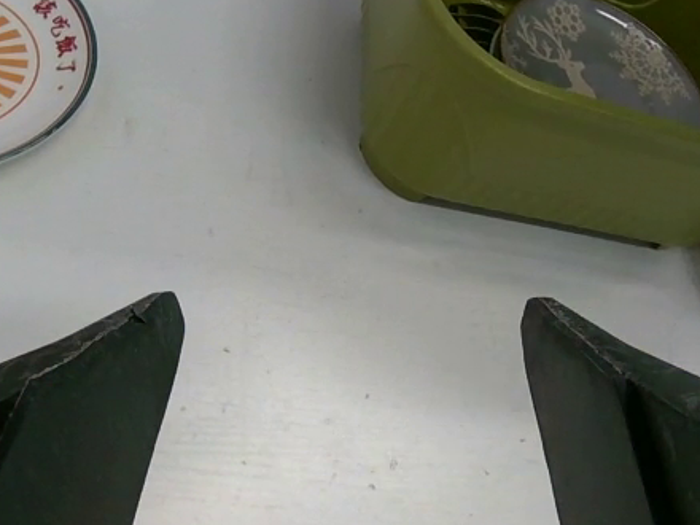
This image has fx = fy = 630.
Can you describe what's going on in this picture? Two dark gripper fingers reach in from the bottom corners over a pale surface dotted with small specks. An olive-green plastic container at the upper right holds a grey item decorated with a pale deer and snowflakes. Part of a round white item with an orange design and red writing shows at the upper left.
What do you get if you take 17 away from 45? 28
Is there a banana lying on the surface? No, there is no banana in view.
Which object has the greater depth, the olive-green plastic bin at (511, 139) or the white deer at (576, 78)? the white deer
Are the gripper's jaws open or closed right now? They are open.
